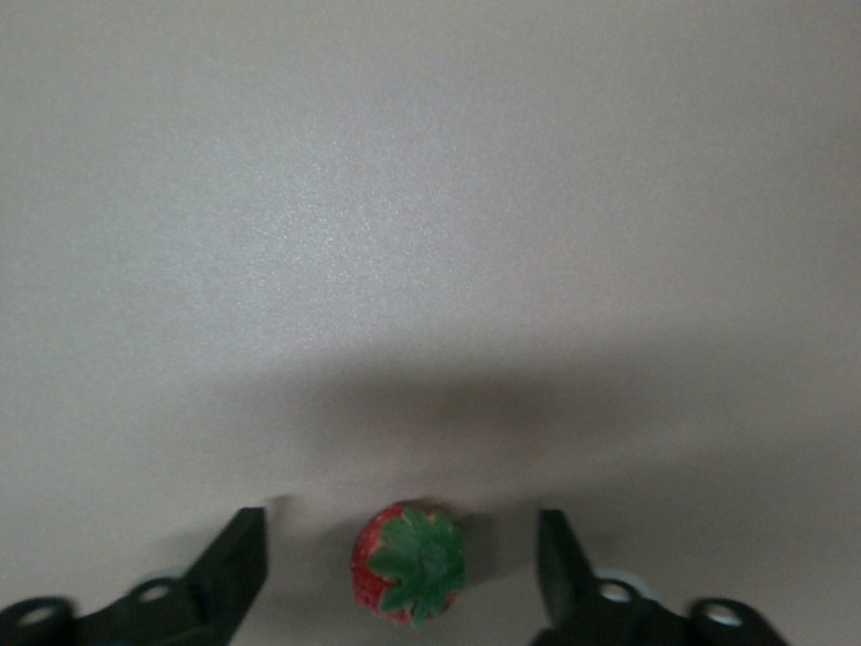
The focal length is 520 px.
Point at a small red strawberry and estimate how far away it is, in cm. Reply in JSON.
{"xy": [408, 552], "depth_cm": 13.9}
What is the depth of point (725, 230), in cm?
16.5
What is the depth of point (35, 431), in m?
0.15
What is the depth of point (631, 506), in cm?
16.5
